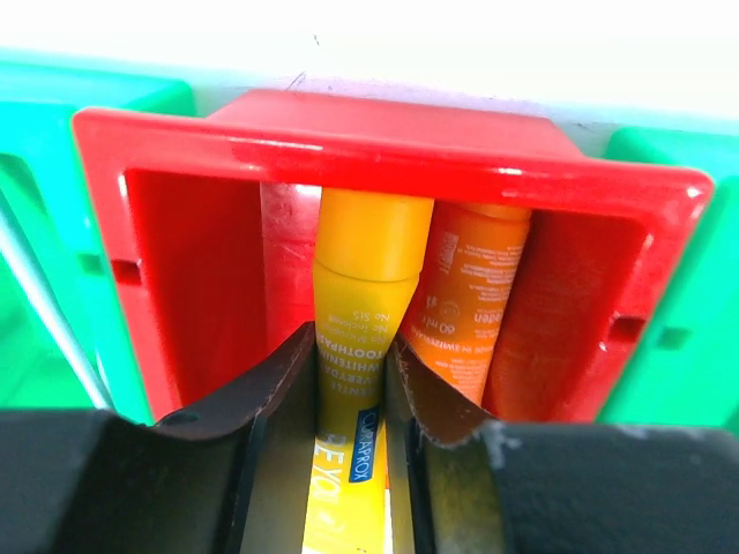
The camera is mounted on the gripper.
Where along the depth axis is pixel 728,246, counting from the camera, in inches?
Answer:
Roughly 3.3 in from the viewpoint.
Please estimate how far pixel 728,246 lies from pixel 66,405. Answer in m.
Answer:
Somewhere around 0.263 m.
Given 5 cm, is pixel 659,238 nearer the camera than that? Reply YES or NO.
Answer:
NO
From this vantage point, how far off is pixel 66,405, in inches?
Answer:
8.7 in from the camera.
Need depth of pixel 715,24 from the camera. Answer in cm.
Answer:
About 13.0 cm from the camera.
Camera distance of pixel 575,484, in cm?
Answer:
About 3.1 cm from the camera.
